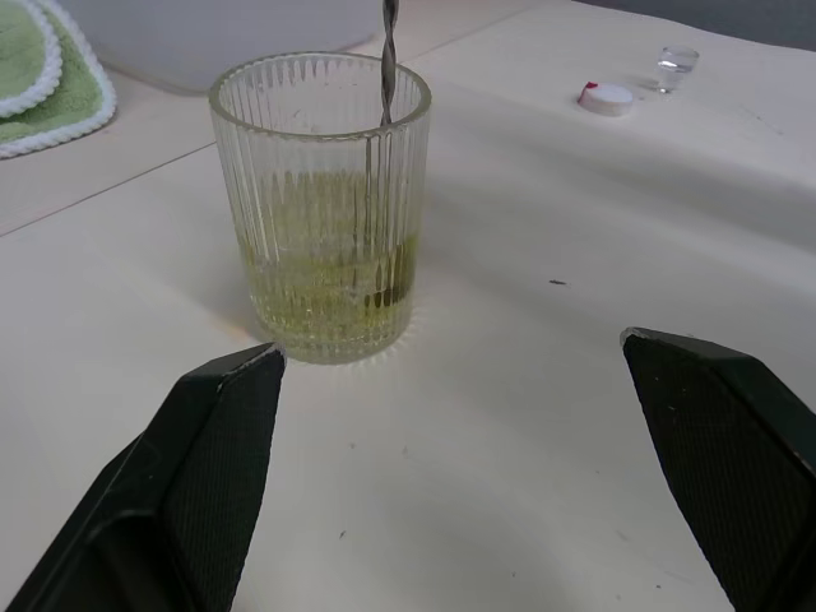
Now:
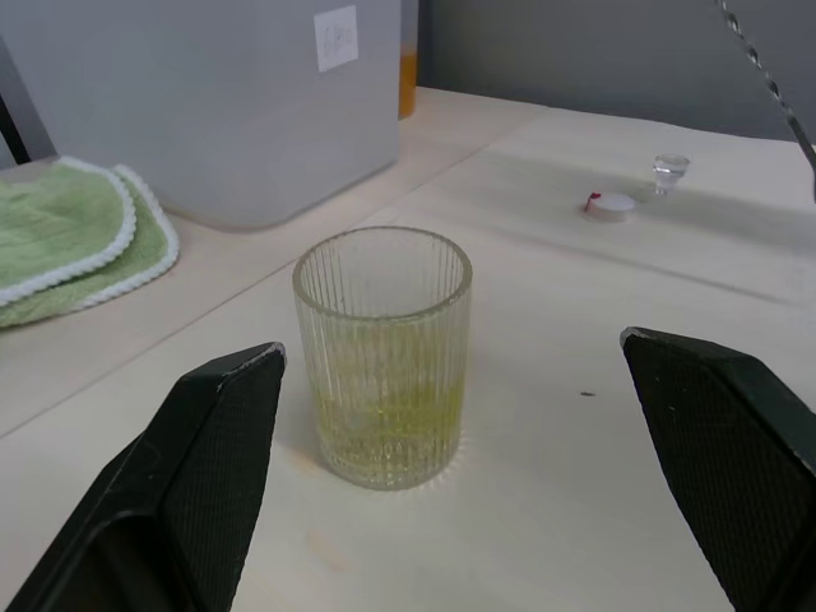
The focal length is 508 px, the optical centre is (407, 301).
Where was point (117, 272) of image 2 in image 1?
[41, 123]
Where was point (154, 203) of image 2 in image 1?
[86, 48]
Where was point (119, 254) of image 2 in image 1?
[41, 101]
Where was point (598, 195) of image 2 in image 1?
[595, 85]
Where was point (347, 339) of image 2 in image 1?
[273, 169]
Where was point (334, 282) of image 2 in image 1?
[270, 114]
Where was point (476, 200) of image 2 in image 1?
[460, 82]
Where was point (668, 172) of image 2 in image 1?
[675, 67]
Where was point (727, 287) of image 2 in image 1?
[723, 188]
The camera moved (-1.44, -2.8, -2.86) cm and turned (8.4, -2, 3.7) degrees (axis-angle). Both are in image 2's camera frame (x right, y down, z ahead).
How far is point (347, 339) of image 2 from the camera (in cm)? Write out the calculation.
In image 1: (273, 169)
Lens distortion: small
Without the rotation = (273, 169) rotated by (-8.4, 2, -3.7) degrees = (289, 255)
Shift in y = 255 - 339 = -84 px
Pixels from centre = 255 - 301 = -46 px
Depth = (focal length * move down - pixels from centre * move ahead) / shift = (508 * (-2.8) - (-46) * (-2.86)) / (-84) = (-1422.4 - 131.56) / (-84) = -1553.96 / (-84) = 18.5 cm
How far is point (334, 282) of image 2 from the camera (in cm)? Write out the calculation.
In image 1: (270, 114)
Lens distortion: small
Without the rotation = (270, 114) rotated by (-8.4, 2, -3.7) degrees = (285, 204)
Shift in y = 204 - 282 = -78 px
Pixels from centre = 204 - 301 = -97 px
Depth = (focal length * move down - pixels from centre * move ahead) / shift = (508 * (-2.8) - (-97) * (-2.86)) / (-78) = (-1422.4 - 277.42) / (-78) = -1699.82 / (-78) = 21.8 cm
